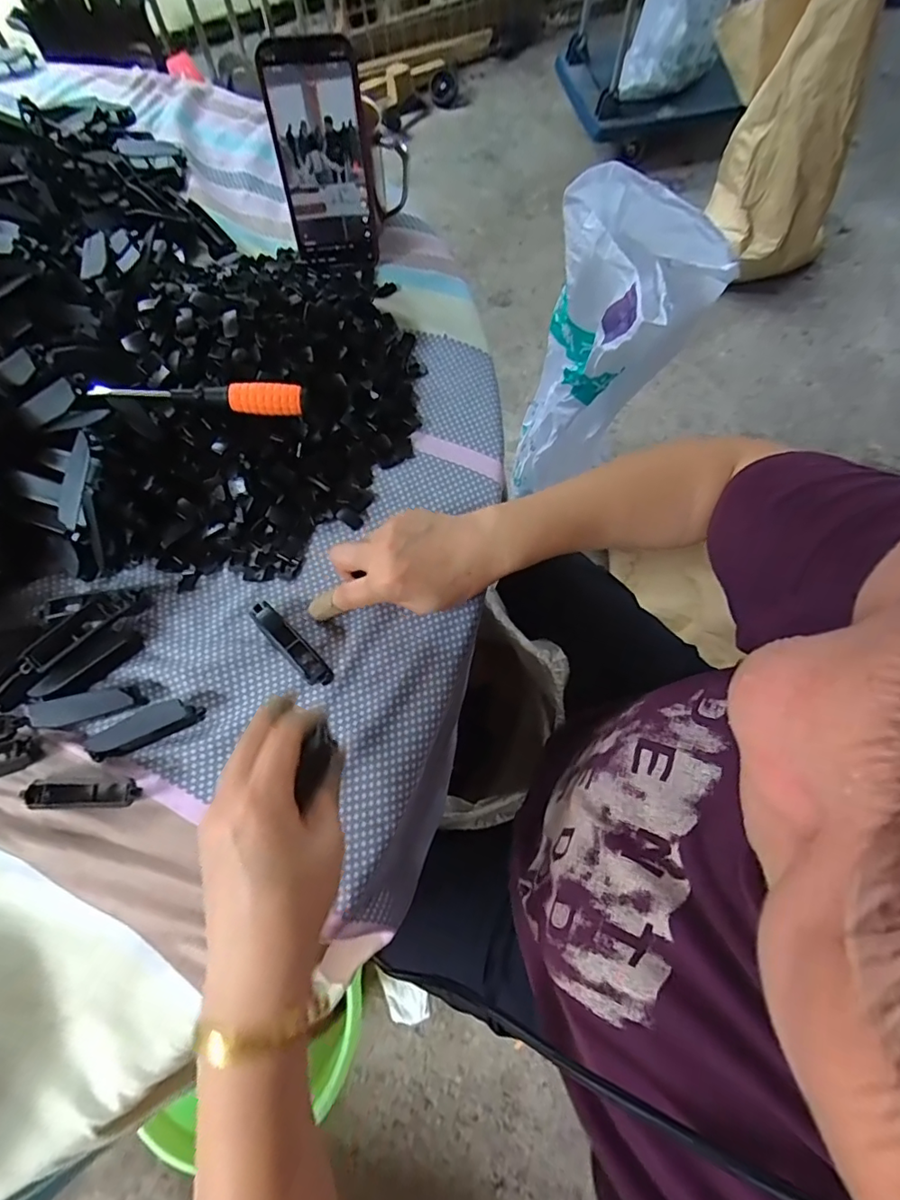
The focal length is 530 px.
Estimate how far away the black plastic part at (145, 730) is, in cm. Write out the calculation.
Edge pixels: (92, 758), (203, 707)
True span across the line of sight ≈ 8.1 cm
Span in the image = √((203 − 92)² + (758 − 707)²) = 122 px
Depth = focal length × true span ÷ span in the image = 530 × 8.1 ÷ 122 = 35.2 cm
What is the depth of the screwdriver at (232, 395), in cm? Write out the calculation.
Edge pixels: (87, 395), (303, 395)
True span across the line of sight ≈ 15.7 cm
Span in the image = 303 − 87 = 216 px
Depth = focal length × true span ÷ span in the image = 530 × 15.7 ÷ 216 = 38.5 cm
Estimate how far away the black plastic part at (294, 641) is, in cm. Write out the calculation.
Edge pixels: (253, 605), (328, 684)
True span across the line of sight ≈ 7.7 cm
Span in the image = √((328 − 253)² + (684 − 605)²) = 109 px
Depth = focal length × true span ÷ span in the image = 530 × 7.7 ÷ 109 = 37.4 cm
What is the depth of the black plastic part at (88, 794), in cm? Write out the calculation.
Edge pixels: (21, 796), (142, 794)
True span across the line of sight ≈ 7.6 cm
Span in the image = √((142 − 21)² + (796 − 794)²) = 121 px
Depth = focal length × true span ÷ span in the image = 530 × 7.6 ÷ 121 = 33.3 cm
